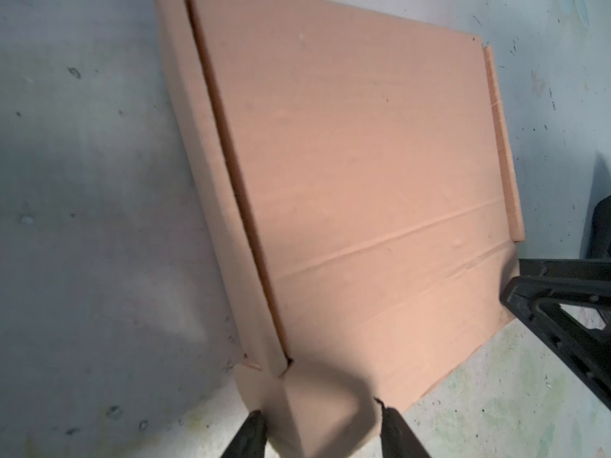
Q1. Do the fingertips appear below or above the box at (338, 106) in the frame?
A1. The fingertips appear below the box at (338, 106) in the frame.

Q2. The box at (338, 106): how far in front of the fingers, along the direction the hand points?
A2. 4.4 centimetres or so.

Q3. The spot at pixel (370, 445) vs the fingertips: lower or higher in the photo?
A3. The spot at pixel (370, 445) is lower in the photo.

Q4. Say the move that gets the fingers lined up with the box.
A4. Translate 0.7 centimetres to the right and 9.1 centimetres up.

